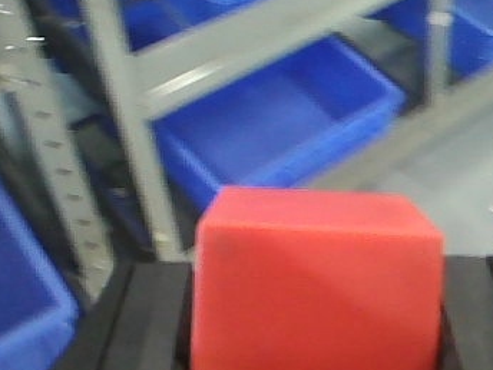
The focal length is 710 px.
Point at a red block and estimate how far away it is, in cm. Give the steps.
Location: (318, 283)
Endpoints: (194, 324), (437, 333)
Size in the image = sqrt((437 - 194)^2 + (333 - 324)^2) = 243 px
Real size ≈ 3.3 cm
Depth = focal length * real size / size in the image = 710 * 3.3 / 243 = 9.6 cm
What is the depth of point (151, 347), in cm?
9.3
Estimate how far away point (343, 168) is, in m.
1.476
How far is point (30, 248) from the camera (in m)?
0.953
